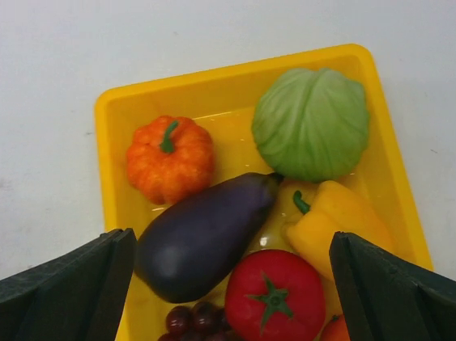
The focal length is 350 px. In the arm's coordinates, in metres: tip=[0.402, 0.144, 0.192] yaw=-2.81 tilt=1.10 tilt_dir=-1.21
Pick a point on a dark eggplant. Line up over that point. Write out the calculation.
Dark eggplant: pixel (194, 240)
Where the gripper would land: (246, 253)
Offset right in the picture ~ -0.038 m
Offset up in the picture ~ 0.009 m
Picture right, in the arm's axes = (cos(yaw), sin(yaw)) = (cos(-2.81), sin(-2.81)) = (-0.946, -0.326)
Picture up, in the arm's axes = (-sin(yaw), cos(yaw)) = (0.326, -0.946)
Move = offset right * picture right + offset up * picture up = -0.038 * (-0.946, -0.326) + 0.009 * (0.326, -0.946) = (0.039, 0.004) m
Goal = tip + move = (0.402, 0.144) + (0.039, 0.004) = (0.441, 0.148) m
Distance to move = sqrt(0.039**2 + 0.004**2) = 0.039 m
Lined up before moving (within 0.02 m)? 0.039 >= 0.02, so no
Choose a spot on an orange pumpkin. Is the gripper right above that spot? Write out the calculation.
Orange pumpkin: pixel (171, 157)
Where the gripper would land: (246, 253)
Offset right in the picture ~ -0.064 m
Offset up in the picture ~ 0.081 m
Picture right, in the arm's axes = (cos(yaw), sin(yaw)) = (cos(-2.81), sin(-2.81)) = (-0.946, -0.326)
Picture up, in the arm's axes = (-sin(yaw), cos(yaw)) = (0.326, -0.946)
Move = offset right * picture right + offset up * picture up = -0.064 * (-0.946, -0.326) + 0.081 * (0.326, -0.946) = (0.087, -0.056) m
Goal = tip + move = (0.402, 0.144) + (0.087, -0.056) = (0.489, 0.088) m
Distance to move = sqrt(0.087**2 + (-0.056)**2) = 0.103 m
Lined up (within 0.02 m)? 0.103 >= 0.02, so no
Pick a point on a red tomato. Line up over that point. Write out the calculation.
Red tomato: pixel (273, 296)
Where the gripper would land: (246, 253)
Offset right in the picture ~ 0.019 m
Offset up in the picture ~ -0.033 m
Picture right, in the arm's axes = (cos(yaw), sin(yaw)) = (cos(-2.81), sin(-2.81)) = (-0.946, -0.326)
Picture up, in the arm's axes = (-sin(yaw), cos(yaw)) = (0.326, -0.946)
Move = offset right * picture right + offset up * picture up = 0.019 * (-0.946, -0.326) + (-0.033) * (0.326, -0.946) = (-0.029, 0.025) m
Goal = tip + move = (0.402, 0.144) + (-0.029, 0.025) = (0.373, 0.169) m
Distance to move = sqrt((-0.029)**2 + 0.025**2) = 0.038 m
Lined up before moving (within 0.02 m)? 0.038 >= 0.02, so no
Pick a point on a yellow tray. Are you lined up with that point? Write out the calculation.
Yellow tray: pixel (214, 96)
Where the gripper would land: (246, 253)
Offset right in the picture ~ -0.031 m
Offset up in the picture ~ 0.147 m
Picture right, in the arm's axes = (cos(yaw), sin(yaw)) = (cos(-2.81), sin(-2.81)) = (-0.946, -0.326)
Picture up, in the arm's axes = (-sin(yaw), cos(yaw)) = (0.326, -0.946)
Move = offset right * picture right + offset up * picture up = -0.031 * (-0.946, -0.326) + 0.147 * (0.326, -0.946) = (0.077, -0.129) m
Goal = tip + move = (0.402, 0.144) + (0.077, -0.129) = (0.479, 0.015) m
Distance to move = sqrt(0.077**2 + (-0.129)**2) = 0.150 m
Lined up (within 0.02 m)? 0.150 >= 0.02, so no
